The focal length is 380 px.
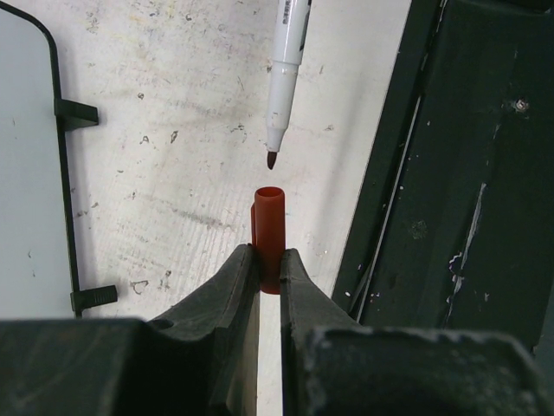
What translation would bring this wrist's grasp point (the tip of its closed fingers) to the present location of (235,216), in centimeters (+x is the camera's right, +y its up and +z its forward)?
(-3.0, 1.2, 14.9)

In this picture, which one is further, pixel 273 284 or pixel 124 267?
pixel 124 267

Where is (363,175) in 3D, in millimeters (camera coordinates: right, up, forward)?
(69, 26, 299)

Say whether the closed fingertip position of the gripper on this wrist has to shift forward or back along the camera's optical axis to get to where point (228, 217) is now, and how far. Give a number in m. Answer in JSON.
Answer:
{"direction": "forward", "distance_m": 0.149}

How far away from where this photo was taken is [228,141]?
30.4 cm

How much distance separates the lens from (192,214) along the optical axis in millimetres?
299

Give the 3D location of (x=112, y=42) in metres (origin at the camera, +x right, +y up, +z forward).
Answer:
(-0.138, 0.139, 0.316)

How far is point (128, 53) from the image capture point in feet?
1.033

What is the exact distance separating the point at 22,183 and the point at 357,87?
25.8 cm

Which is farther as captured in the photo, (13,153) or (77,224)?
(77,224)

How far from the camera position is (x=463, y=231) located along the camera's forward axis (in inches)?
11.44

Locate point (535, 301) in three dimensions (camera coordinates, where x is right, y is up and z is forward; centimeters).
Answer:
(20.0, -7.2, 28.2)

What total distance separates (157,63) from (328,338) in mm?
326

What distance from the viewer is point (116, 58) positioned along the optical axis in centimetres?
31.5

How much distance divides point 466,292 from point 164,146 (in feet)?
0.868

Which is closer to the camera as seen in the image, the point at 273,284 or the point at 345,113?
the point at 273,284

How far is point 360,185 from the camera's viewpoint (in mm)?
298

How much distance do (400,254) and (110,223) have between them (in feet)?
0.759

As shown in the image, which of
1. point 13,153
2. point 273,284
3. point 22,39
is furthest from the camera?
point 22,39

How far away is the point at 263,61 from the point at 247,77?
1.9 cm

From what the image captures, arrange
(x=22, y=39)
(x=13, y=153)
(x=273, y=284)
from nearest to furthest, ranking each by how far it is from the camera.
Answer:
(x=273, y=284) → (x=13, y=153) → (x=22, y=39)

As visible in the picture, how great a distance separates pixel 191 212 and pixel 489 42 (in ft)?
0.926

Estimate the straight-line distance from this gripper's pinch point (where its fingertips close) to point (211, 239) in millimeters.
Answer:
155

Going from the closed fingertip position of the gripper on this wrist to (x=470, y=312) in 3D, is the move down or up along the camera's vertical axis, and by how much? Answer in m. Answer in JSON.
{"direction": "down", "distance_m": 0.062}

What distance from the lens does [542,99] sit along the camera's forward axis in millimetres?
299

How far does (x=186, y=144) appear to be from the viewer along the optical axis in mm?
305

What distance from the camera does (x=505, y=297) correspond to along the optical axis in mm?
283
